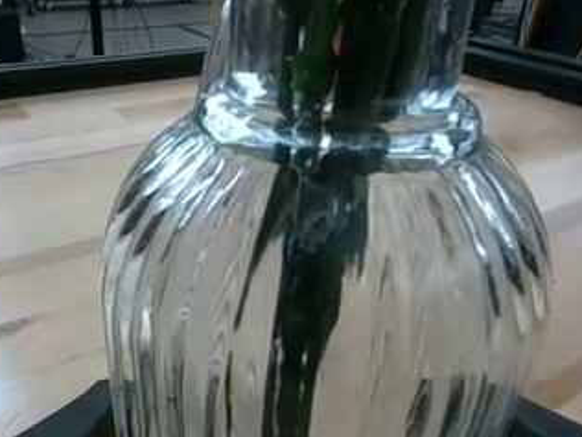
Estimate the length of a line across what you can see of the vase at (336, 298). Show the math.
Physical span ~ 5.9 cm
Edges: (104, 298), (547, 298)
Span in pixels = 547 - 104 = 443 px
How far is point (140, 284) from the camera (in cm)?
7.6
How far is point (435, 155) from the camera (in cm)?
6.9
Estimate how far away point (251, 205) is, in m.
0.07
